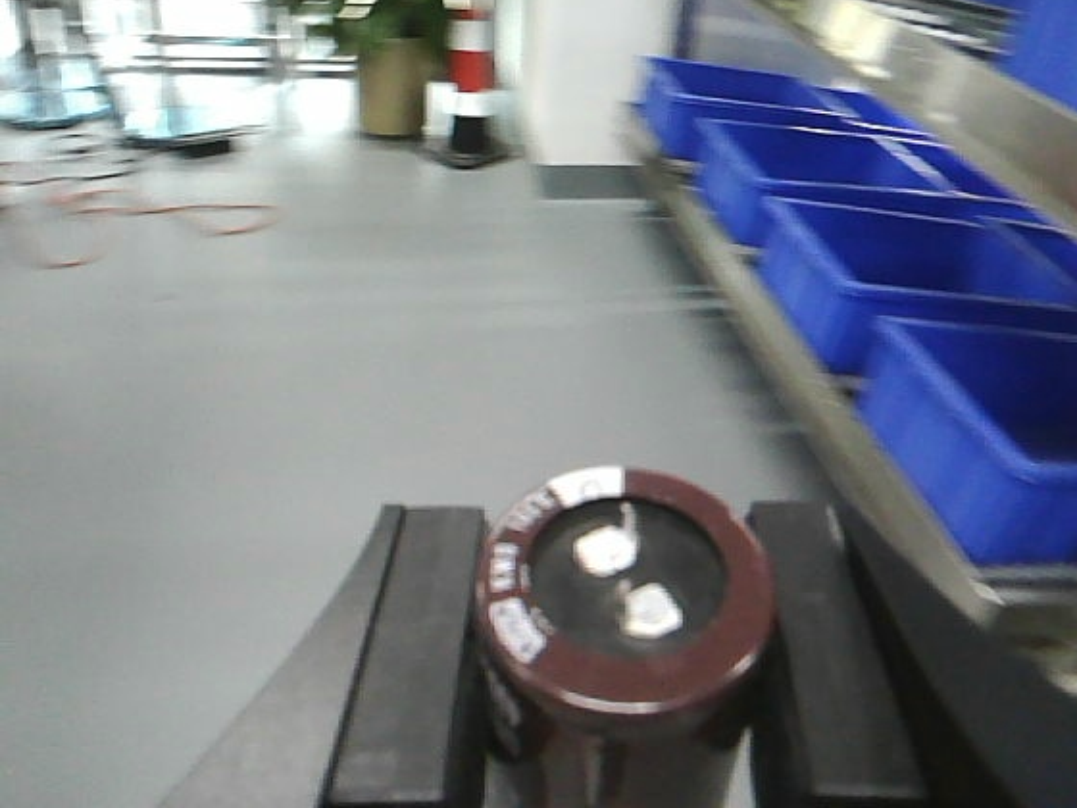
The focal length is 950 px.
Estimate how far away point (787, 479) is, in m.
1.801
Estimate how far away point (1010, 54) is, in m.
1.142
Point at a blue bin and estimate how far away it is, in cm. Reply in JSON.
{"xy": [674, 114], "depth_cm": 218.6}
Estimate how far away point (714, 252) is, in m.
1.879
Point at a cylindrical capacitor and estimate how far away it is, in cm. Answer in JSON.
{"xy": [626, 606], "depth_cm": 10.2}
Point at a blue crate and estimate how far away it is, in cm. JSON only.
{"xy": [1002, 389], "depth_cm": 145.4}
